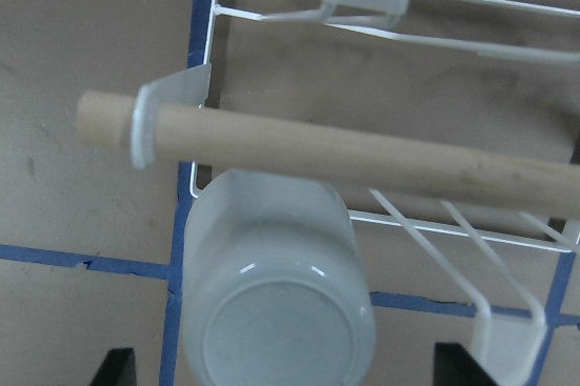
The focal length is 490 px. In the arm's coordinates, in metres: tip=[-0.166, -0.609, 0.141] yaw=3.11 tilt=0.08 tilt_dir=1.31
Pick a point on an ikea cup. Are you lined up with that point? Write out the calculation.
Ikea cup: at (274, 331)
Spot straight below the gripper: (281, 357)
Gap right in the picture ≈ -0.003 m
Gap up in the picture ≈ 0.018 m
Picture right, in the arm's axes = (cos(yaw), sin(yaw)) = (cos(3.11), sin(3.11)) = (-1.000, 0.032)
Picture up, in the arm's axes = (-sin(yaw), cos(yaw)) = (-0.032, -1.000)
Move = gap right × picture right + gap up × picture up = -0.003 × (-1.000, 0.032) + 0.018 × (-0.032, -1.000) = (0.002, -0.018) m
Target = tip + move = (-0.166, -0.609) + (0.002, -0.018) = (-0.164, -0.627) m
Distance to move = √(0.002² + (-0.018)²) = 0.018 m
Lined up (within 0.02 m)? 0.018 < 0.02, so yes
